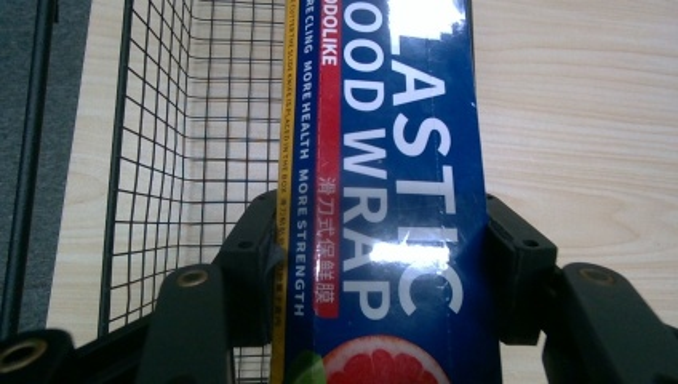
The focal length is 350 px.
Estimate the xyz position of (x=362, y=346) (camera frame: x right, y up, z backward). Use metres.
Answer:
(0.005, -0.032, -0.072)

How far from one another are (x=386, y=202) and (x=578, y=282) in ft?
0.13

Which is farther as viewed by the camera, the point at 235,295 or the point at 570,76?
the point at 570,76

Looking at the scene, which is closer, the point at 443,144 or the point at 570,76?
the point at 443,144

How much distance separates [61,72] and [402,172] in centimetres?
105.3

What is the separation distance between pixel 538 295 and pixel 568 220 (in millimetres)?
197

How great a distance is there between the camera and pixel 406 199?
8.2 centimetres

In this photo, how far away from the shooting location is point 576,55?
0.811 ft

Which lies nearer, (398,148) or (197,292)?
(197,292)

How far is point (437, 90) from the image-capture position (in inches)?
3.51

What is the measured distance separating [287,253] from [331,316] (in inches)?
0.66

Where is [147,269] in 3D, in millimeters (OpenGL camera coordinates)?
(-114, -46, -207)

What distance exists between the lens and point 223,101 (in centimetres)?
22.1

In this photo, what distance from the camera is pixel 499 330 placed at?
0.254ft

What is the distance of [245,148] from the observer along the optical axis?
0.719 feet

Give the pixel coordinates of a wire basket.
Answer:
[184, 120]

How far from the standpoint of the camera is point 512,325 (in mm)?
75

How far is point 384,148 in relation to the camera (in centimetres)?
8.4
